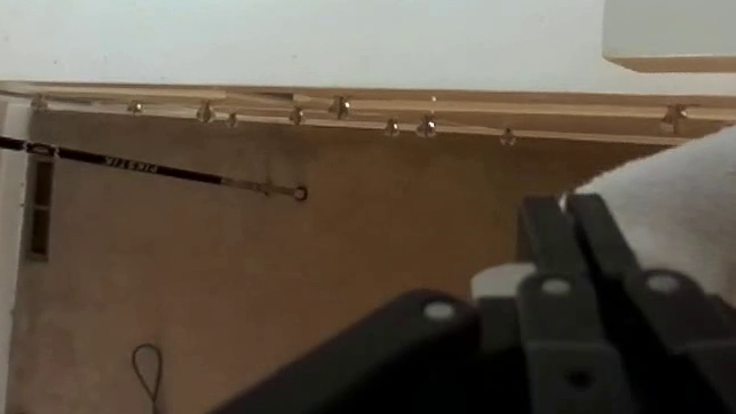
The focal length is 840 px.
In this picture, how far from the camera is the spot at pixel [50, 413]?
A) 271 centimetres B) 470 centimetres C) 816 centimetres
A)
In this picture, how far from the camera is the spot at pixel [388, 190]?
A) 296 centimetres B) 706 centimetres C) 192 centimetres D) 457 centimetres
C)
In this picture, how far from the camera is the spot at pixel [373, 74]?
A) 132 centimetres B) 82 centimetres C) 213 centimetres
B)
